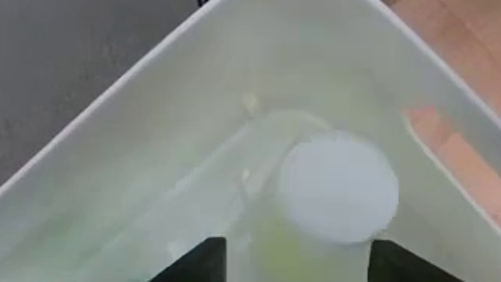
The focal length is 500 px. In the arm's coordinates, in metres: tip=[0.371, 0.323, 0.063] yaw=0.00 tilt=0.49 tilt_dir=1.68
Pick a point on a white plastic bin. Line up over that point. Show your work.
White plastic bin: pixel (297, 62)
Where the gripper would land: (295, 260)
Error right in the image ≈ 0.000 m
Error up in the image ≈ 0.054 m
Image right, in the arm's axes = (cos(yaw), sin(yaw)) = (cos(0.00), sin(0.00)) = (1.000, 0.000)
Image up, in the arm's axes = (-sin(yaw), cos(yaw)) = (0.000, 1.000)
Move = error right × image right + error up × image up = 0.000 × (1.000, 0.000) + 0.054 × (0.000, 1.000) = (0.000, 0.054) m
Target = tip + move = (0.371, 0.323) + (0.000, 0.054) = (0.371, 0.377) m
Distance to move = √(0.000² + 0.054²) = 0.054 m
Lined up before moving (within 0.02 m)? 0.054 ≥ 0.02, so no
